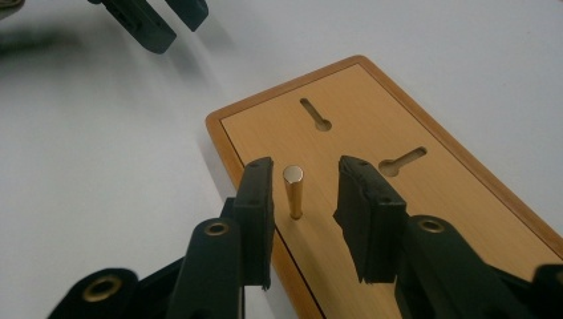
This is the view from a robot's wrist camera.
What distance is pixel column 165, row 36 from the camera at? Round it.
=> ~7 in
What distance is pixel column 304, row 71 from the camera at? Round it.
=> ~9 in
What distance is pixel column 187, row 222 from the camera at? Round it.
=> ~7 in
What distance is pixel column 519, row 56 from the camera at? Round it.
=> ~9 in
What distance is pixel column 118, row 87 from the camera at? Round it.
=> ~9 in
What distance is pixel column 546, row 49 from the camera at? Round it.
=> ~9 in
